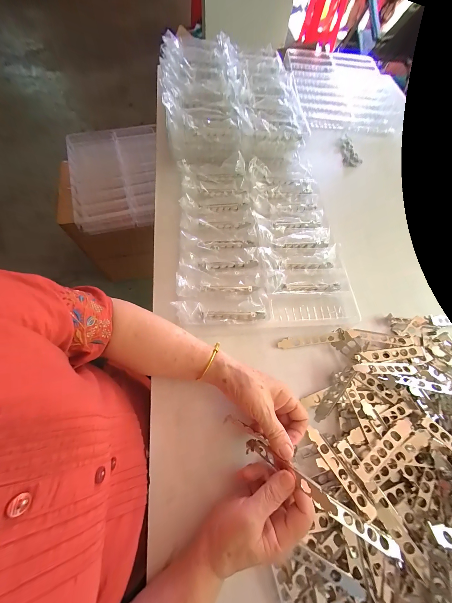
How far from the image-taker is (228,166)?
0.50 m

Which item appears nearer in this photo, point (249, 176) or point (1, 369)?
point (1, 369)

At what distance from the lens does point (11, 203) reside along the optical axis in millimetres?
1439

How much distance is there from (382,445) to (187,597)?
301mm

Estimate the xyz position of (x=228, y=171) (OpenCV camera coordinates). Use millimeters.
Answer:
(6, -317, 508)

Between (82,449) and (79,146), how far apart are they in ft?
3.17

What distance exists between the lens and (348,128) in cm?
63.3

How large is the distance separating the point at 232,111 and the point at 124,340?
560 millimetres

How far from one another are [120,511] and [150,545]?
0.296 feet

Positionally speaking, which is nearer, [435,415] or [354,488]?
[354,488]

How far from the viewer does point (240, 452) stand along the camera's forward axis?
31.6 centimetres

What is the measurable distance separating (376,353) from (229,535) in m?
0.35

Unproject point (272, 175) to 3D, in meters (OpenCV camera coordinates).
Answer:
(0.115, -0.313, 0.518)

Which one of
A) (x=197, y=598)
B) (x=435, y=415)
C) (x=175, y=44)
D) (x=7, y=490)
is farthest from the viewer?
(x=175, y=44)

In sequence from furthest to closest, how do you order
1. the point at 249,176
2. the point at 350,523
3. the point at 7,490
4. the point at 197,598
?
the point at 249,176
the point at 350,523
the point at 197,598
the point at 7,490

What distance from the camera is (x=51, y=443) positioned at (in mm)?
164

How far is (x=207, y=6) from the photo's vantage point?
0.97 m

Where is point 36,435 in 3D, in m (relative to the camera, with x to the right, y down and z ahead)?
(-0.145, 0.102, 0.159)

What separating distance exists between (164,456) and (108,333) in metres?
0.21

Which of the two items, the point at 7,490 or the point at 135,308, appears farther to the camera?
the point at 135,308

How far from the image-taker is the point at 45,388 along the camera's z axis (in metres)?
0.18

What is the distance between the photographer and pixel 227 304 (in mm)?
404
